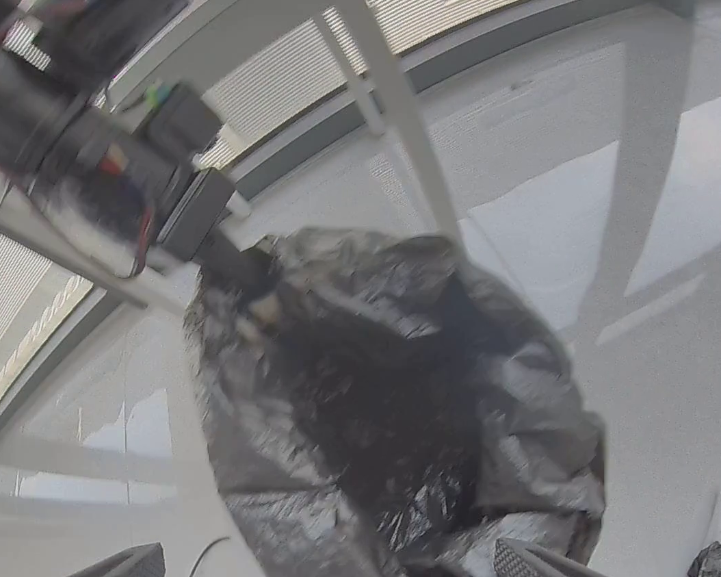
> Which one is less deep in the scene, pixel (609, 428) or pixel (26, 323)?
pixel (609, 428)
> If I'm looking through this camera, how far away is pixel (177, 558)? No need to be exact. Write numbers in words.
forty-three centimetres
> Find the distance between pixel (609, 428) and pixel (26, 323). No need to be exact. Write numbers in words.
one hundred forty centimetres
